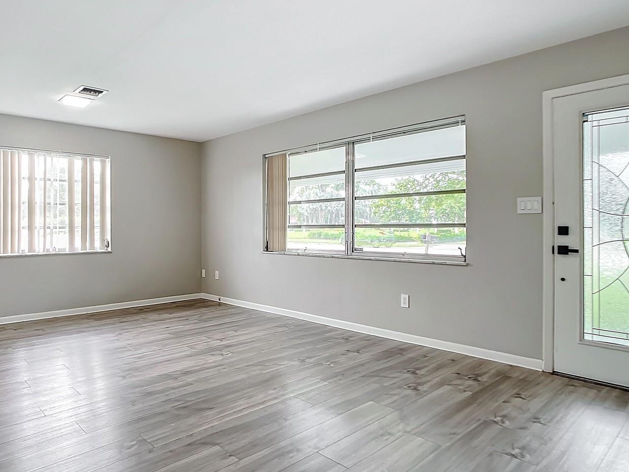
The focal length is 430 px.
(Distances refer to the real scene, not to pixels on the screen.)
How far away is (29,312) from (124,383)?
296cm

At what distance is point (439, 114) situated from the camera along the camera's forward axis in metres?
4.14

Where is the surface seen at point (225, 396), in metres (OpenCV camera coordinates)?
(-0.60, 1.08, 2.89)

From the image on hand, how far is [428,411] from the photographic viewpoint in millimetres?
2721

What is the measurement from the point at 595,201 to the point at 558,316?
0.89m

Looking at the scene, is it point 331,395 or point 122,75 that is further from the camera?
point 122,75

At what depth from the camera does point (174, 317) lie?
5436 mm

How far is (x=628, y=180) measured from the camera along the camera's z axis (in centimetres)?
317

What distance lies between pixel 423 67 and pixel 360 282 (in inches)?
87.5

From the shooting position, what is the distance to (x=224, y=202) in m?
6.52

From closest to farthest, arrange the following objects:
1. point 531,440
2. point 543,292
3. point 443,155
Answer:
point 531,440, point 543,292, point 443,155

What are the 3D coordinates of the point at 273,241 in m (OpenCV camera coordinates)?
(-0.57, 0.08, 5.85)

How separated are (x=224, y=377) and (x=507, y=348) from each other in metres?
2.32

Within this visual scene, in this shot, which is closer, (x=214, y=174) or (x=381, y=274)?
(x=381, y=274)

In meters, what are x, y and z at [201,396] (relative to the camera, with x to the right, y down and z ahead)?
(-0.77, 1.08, 2.89)

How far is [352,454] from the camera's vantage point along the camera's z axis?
220 centimetres

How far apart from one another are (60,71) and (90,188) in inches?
92.1

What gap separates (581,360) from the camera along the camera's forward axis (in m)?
3.36

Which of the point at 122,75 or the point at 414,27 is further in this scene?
the point at 122,75

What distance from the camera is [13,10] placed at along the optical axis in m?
2.60

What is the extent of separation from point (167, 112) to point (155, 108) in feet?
0.67

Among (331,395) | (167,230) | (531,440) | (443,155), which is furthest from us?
(167,230)

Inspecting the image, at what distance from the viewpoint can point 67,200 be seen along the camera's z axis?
5.48 metres
